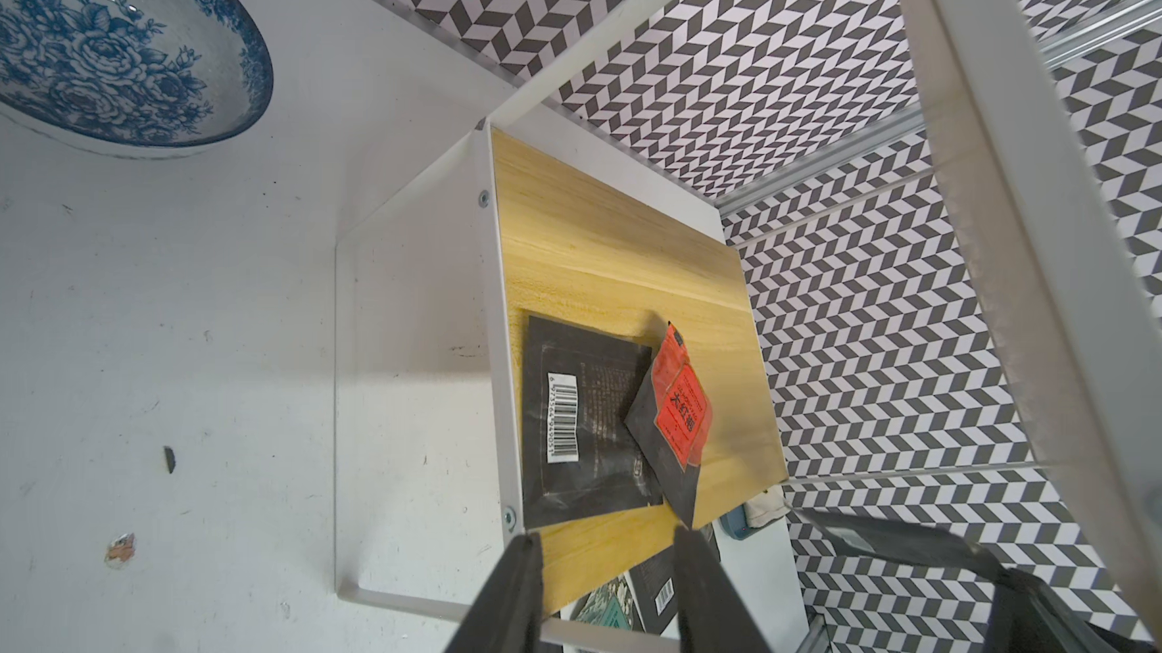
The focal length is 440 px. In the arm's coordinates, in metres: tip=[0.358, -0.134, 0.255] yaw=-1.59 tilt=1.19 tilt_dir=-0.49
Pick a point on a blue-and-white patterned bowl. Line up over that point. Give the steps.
Blue-and-white patterned bowl: at (75, 14)
Going straight down, the gripper lands at: (246, 544)
Offset right in the image ~ -0.147 m
Offset up in the image ~ 0.212 m
Image right, in the arm's axes = (cos(yaw), sin(yaw)) = (cos(-1.59), sin(-1.59)) = (-0.019, -1.000)
Image up, in the arm's axes = (-sin(yaw), cos(yaw)) = (1.000, -0.019)
Move = offset right * image right + offset up * image up = -0.147 * (-0.019, -1.000) + 0.212 * (1.000, -0.019) = (0.215, 0.143) m
Target = tip + move = (0.358, -0.134) + (0.215, 0.143) = (0.573, 0.009) m
Length of the move = sqrt(0.215**2 + 0.143**2) = 0.258 m
Lined up before moving (within 0.02 m)? 0.258 >= 0.02, so no
